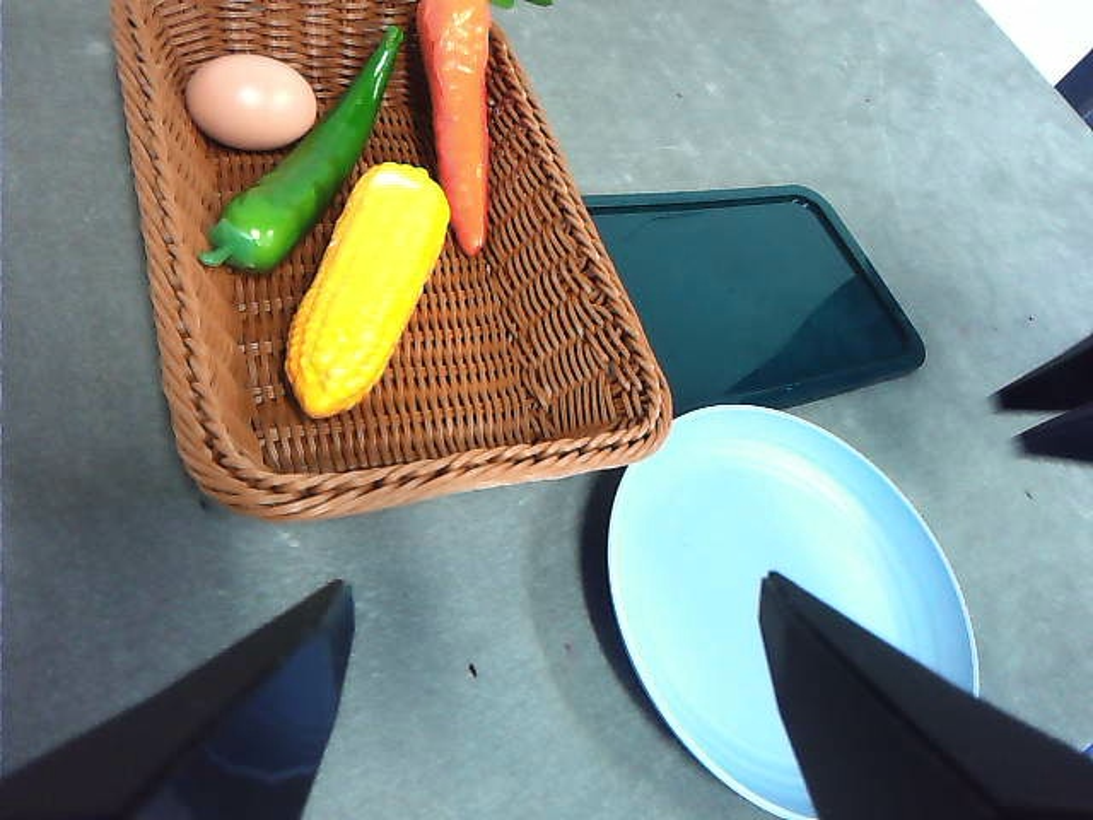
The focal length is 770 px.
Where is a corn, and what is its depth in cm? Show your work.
Pixel: (368, 282)
Endpoints: (318, 270), (411, 313)
Size in the image = √((411 − 318)² + (313 − 270)²) = 102 px
Physical size ≈ 4.2 cm
Depth = focal length × physical size ÷ size in the image = 770 × 4.2 ÷ 102 = 31.7 cm
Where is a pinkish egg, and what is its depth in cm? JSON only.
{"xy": [250, 101], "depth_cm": 36.8}
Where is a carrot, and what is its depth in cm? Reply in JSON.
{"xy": [458, 103], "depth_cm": 40.3}
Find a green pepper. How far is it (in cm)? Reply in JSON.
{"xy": [309, 171], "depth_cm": 36.5}
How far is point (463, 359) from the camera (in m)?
0.380
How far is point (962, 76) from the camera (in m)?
0.837
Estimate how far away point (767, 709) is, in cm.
35.1
